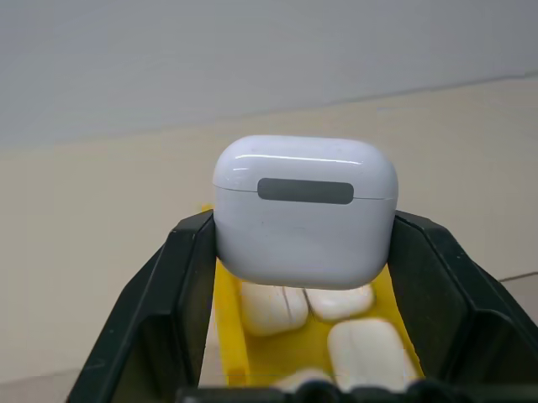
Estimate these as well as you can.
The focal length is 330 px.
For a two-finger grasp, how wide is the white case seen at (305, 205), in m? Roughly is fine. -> 0.05 metres wide.
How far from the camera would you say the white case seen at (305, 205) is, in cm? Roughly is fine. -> Roughly 8 centimetres from the viewpoint.
